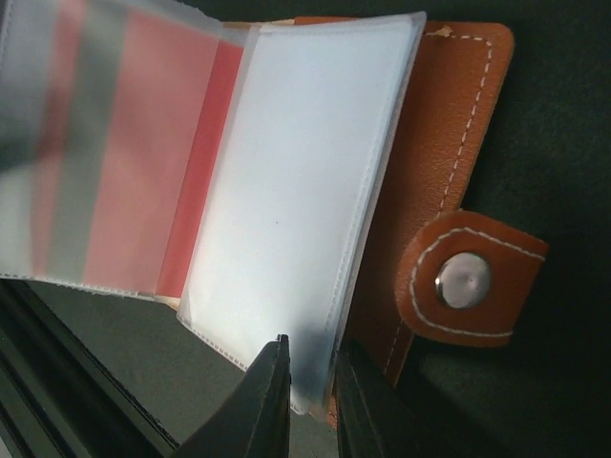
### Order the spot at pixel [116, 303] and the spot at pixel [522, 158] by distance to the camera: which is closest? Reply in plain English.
Of the spot at pixel [116, 303] and the spot at pixel [522, 158], nearest the camera position is the spot at pixel [522, 158].

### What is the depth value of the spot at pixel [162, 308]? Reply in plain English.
Judging by eye, the spot at pixel [162, 308] is 5.8in from the camera.

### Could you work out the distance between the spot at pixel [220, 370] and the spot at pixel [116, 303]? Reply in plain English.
The distance from the spot at pixel [220, 370] to the spot at pixel [116, 303] is 2.6in.

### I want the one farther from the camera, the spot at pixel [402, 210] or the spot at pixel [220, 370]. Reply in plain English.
Depth comparison of the spot at pixel [402, 210] and the spot at pixel [220, 370]: the farther is the spot at pixel [220, 370].

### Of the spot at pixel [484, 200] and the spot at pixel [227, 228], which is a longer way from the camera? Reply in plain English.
Between the spot at pixel [484, 200] and the spot at pixel [227, 228], the greater distance from the camera belongs to the spot at pixel [227, 228].

